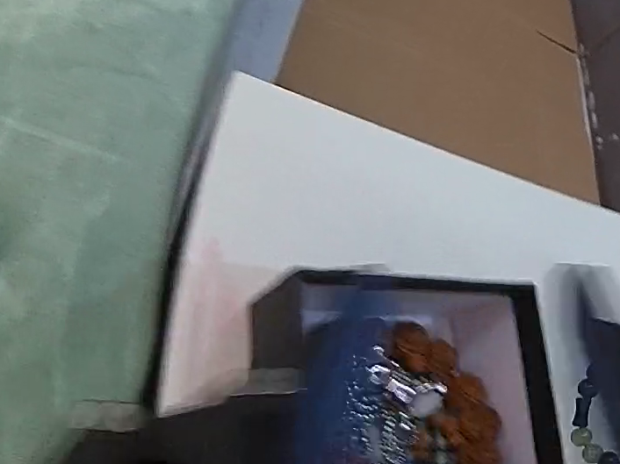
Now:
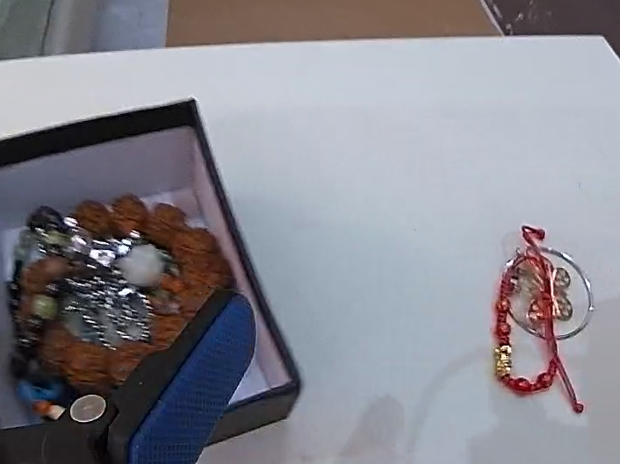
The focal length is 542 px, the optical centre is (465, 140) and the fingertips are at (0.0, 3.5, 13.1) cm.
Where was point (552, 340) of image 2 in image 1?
out of view
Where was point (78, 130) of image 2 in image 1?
[432, 280]
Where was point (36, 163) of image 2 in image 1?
[376, 292]
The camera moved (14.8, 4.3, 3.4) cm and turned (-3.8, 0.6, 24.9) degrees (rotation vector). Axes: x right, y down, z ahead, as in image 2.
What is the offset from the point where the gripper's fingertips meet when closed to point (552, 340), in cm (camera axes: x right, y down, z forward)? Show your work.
Match in image 1: out of view, so can't triangulate
Depth ~ 24.3 cm
Right of the camera ~ 4.1 cm
Down from the camera ~ 9.5 cm
Offset = (right, down, depth) - fingertips = (4.1, 9.5, 24.3) - (0.0, 3.5, 13.1) = (4.1, 6.0, 11.2) cm
Between the fingers? no
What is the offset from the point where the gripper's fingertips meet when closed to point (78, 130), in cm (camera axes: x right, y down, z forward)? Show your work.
Match in image 1: (432, 280)
Lens distortion: too large to triangulate
Depth ~ 16.3 cm
Right of the camera ~ -14.3 cm
Down from the camera ~ -0.4 cm
Offset = (right, down, depth) - fingertips = (-14.3, -0.4, 16.3) - (0.0, 3.5, 13.1) = (-14.3, -3.9, 3.2) cm
Between the fingers? no
